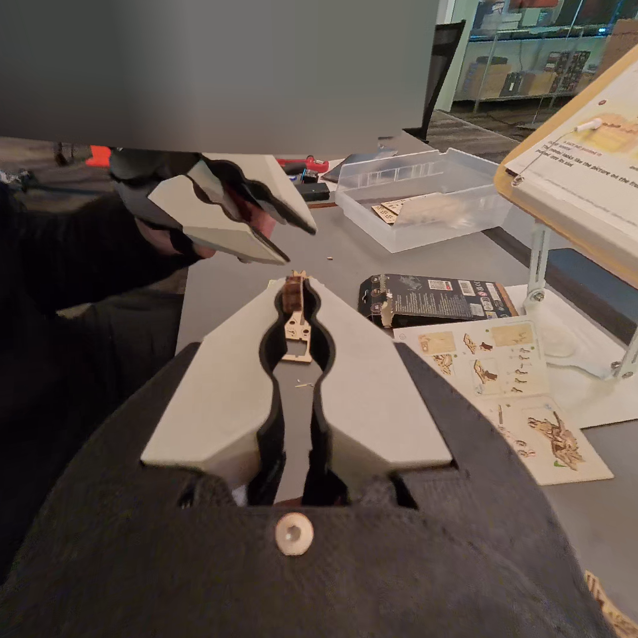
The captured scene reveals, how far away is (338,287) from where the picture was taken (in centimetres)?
52.0

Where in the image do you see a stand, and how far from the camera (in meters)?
[620,160], 0.330 meters

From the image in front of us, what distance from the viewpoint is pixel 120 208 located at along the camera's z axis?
11.03 inches

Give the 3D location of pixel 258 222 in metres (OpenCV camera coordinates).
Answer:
(-0.047, -0.074, 0.239)

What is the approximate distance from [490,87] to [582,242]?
218.79 inches

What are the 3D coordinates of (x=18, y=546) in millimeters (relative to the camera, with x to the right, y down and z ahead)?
(-183, 138, 186)

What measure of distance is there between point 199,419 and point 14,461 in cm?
22.7

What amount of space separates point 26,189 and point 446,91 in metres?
5.179

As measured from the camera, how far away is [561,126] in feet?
1.299

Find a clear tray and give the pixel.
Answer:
[421, 198]

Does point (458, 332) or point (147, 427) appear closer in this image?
point (147, 427)

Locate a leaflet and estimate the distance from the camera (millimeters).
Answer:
[495, 376], 372 millimeters

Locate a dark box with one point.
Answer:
(437,297)

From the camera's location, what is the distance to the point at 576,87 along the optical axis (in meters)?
4.626

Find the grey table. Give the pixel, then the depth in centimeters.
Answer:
(246, 289), 51.2 centimeters

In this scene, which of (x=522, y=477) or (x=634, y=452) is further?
(x=634, y=452)

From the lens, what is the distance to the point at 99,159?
288.5 cm

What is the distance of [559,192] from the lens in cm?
35.3

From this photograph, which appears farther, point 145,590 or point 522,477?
point 522,477

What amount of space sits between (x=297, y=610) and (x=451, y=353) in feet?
1.180

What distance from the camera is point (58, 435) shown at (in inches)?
9.32

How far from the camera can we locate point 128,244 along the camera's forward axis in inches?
11.25
